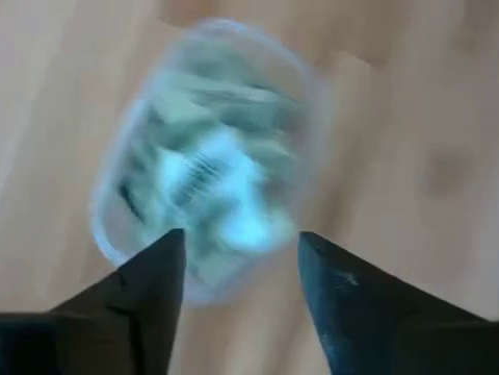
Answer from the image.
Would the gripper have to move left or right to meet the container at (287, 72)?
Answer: right
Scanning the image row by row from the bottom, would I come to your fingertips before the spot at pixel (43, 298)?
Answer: no
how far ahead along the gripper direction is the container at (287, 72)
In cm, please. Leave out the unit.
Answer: 13.8
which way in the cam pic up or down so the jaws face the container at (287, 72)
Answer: up
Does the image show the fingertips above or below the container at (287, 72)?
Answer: below
